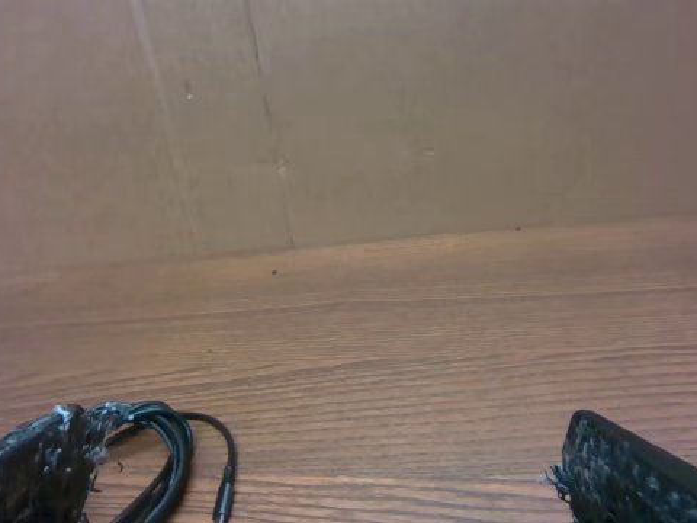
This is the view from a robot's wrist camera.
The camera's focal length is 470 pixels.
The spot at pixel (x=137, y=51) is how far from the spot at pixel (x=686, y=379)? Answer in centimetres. About 65.3 cm, straight-line.
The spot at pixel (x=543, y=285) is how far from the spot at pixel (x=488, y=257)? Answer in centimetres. About 8.3 cm, straight-line.
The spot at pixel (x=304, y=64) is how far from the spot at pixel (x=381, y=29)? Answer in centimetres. About 9.8 cm, straight-line.
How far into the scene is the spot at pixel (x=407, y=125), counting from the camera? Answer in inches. Somewhere near 22.6 in.
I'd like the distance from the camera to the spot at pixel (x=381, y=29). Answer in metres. About 0.533 m from the camera.
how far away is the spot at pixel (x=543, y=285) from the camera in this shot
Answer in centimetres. Estimated at 48.1 cm.
